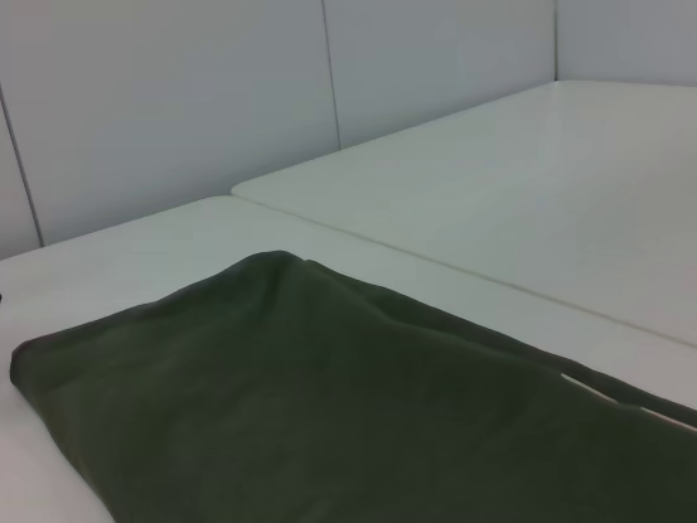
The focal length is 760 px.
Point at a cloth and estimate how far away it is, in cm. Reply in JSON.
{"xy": [289, 391], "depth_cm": 43.2}
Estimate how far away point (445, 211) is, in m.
0.693
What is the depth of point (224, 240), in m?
0.703
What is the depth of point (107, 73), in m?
0.792
